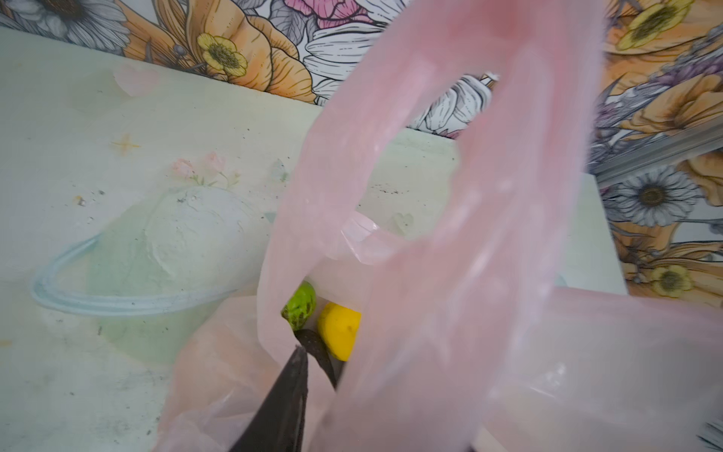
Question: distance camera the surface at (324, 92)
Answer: approx. 40.5 cm

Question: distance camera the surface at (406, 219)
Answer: approx. 41.2 cm

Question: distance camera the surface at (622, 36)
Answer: approx. 32.1 cm

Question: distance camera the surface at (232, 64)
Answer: approx. 36.0 cm

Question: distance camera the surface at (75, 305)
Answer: approx. 26.2 cm

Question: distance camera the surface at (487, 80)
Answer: approx. 38.2 cm

